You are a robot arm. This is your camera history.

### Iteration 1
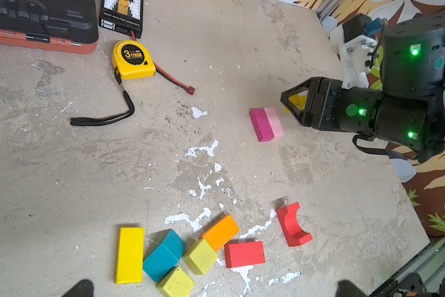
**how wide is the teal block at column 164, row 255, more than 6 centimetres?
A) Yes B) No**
B)


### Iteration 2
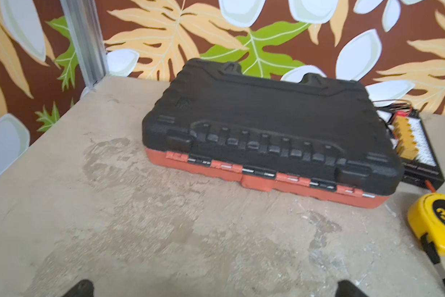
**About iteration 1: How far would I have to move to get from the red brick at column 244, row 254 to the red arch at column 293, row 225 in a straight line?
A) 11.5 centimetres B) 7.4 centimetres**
A)

